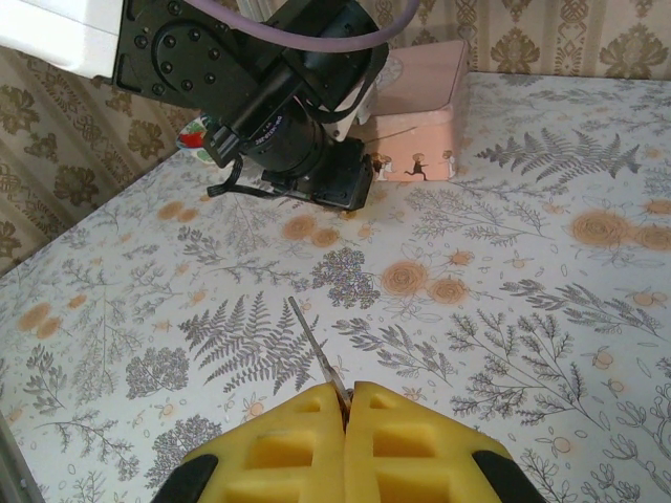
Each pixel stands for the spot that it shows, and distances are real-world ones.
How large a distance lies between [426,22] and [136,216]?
20.48 inches

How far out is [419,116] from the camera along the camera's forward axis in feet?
1.31

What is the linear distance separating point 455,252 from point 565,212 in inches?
4.26

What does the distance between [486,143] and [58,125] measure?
0.63 m

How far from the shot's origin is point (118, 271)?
1.620 ft

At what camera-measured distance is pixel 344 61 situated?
0.27 m

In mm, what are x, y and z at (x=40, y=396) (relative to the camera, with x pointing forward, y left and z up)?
(385, 284, -138)

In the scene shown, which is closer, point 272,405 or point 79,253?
point 272,405

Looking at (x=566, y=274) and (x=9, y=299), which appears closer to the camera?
(x=566, y=274)

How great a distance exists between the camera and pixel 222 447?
0.213 feet

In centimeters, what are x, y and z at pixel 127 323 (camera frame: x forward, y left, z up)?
(42.5, 22.1, -7.5)

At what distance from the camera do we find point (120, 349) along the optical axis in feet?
1.32

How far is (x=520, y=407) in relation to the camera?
267 millimetres

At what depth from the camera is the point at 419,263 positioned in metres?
0.38

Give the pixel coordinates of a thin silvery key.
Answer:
(316, 351)

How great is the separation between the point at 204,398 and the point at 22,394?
207 mm

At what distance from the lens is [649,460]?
0.750ft

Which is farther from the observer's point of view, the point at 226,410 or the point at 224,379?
the point at 224,379
